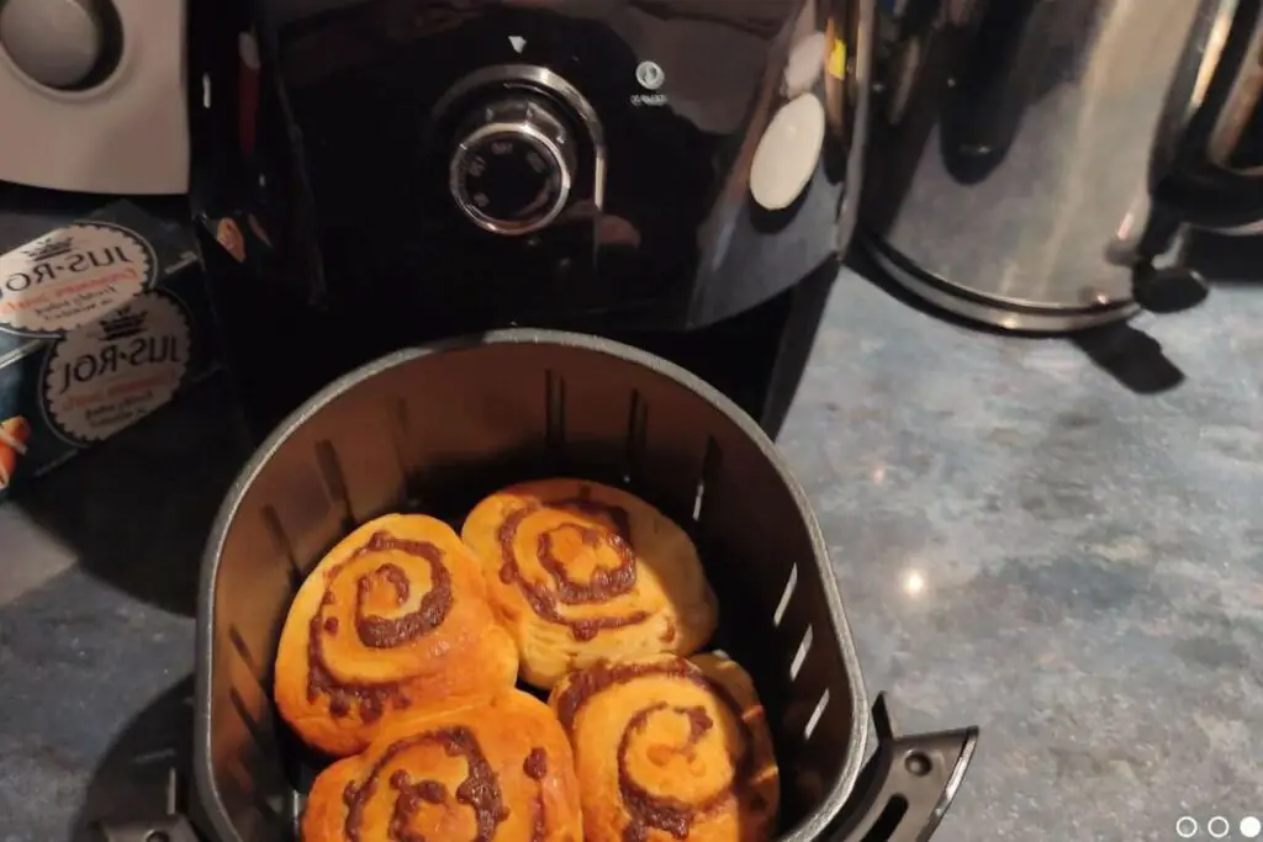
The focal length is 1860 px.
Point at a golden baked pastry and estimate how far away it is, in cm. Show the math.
Pixel: (587, 576)
Edges: (464, 528), (714, 626)
Apparent span = sqrt((714 - 464)^2 + (626 - 528)^2) = 269 px
Real span: about 9.9 cm
Distance = focal length * real span / apparent span = 1860 * 9.9 / 269 = 68.5 cm
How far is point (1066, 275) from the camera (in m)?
0.818
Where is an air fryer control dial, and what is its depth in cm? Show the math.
Pixel: (513, 165)
Edges: (497, 232), (529, 94)
Apparent span = sqrt((529 - 497)^2 + (232 - 94)^2) = 142 px
Real span: about 4.5 cm
Distance = focal length * real span / apparent span = 1860 * 4.5 / 142 = 58.9 cm
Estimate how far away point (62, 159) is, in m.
0.752
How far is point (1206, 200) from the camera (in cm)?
76.2
